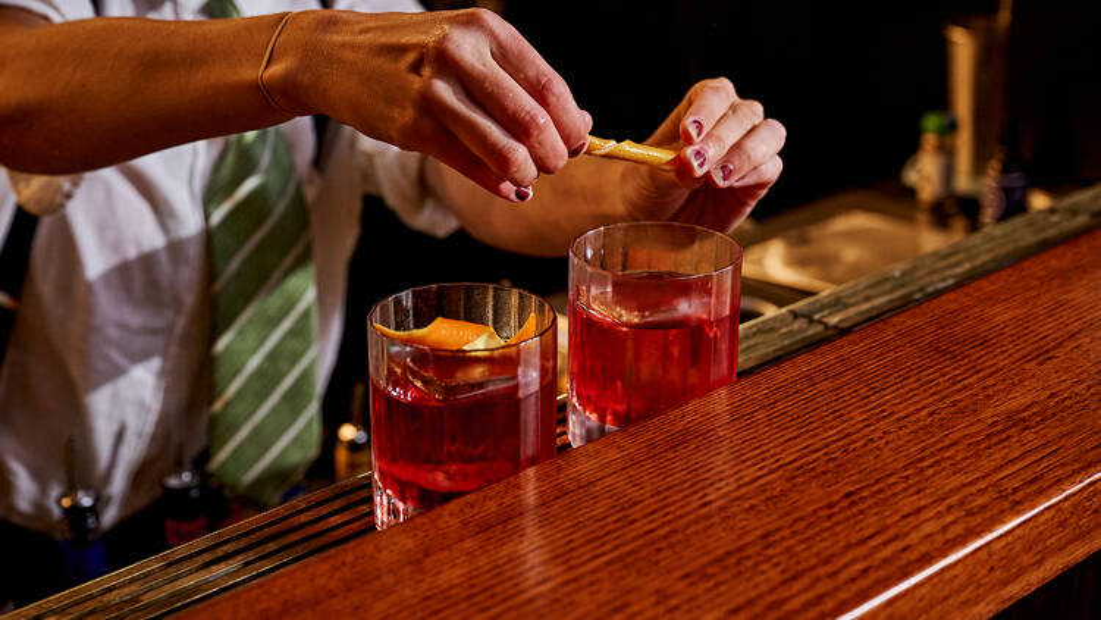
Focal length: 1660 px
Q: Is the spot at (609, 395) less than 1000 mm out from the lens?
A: Yes
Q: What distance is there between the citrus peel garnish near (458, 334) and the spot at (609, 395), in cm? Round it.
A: Approximately 8 cm.
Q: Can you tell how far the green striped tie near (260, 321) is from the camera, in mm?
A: It's 1336 mm away.
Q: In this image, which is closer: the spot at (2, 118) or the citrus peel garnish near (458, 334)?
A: Pretty sure it's the citrus peel garnish near (458, 334).
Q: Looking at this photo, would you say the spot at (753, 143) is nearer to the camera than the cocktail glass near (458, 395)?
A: No
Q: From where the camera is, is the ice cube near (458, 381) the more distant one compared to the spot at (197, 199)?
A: No
